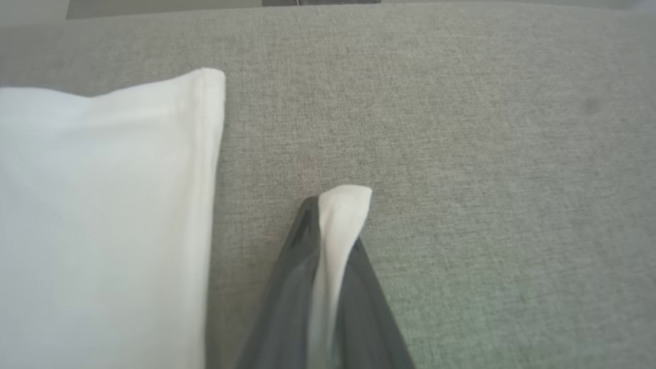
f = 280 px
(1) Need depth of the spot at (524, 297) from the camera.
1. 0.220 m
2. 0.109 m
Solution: 2
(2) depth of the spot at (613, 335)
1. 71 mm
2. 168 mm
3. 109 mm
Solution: 3
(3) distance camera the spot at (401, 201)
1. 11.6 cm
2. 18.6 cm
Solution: 1
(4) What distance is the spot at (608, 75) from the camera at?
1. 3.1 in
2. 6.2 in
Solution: 2
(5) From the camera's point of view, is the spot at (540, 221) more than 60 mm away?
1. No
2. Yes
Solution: 2
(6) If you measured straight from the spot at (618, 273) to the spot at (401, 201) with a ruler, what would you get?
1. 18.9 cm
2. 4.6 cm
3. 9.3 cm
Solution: 3
